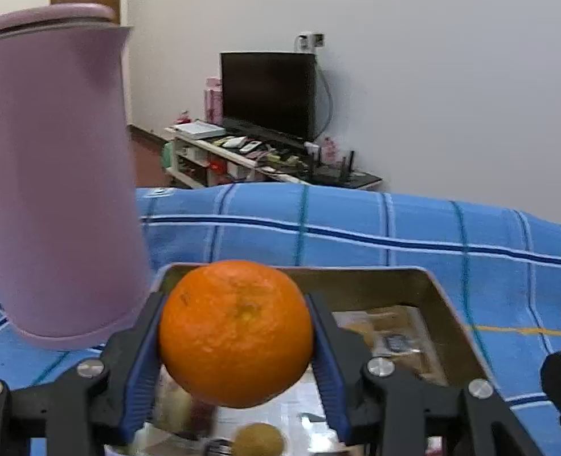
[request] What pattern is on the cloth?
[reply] It has crossing lines and stripes, including dark and white ones, on a blue background.
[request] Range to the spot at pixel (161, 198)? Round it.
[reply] 35 cm
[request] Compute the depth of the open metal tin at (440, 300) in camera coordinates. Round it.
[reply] 23 cm
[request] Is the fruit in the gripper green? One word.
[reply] Orange
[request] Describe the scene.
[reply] A black gripper holds a round fruit above an open metal container on a cloth-covered surface, with a tall pinkish jug-like vessel to the left. In the background, a dark flat screen stands on a cluttered low unit against a pale wall.
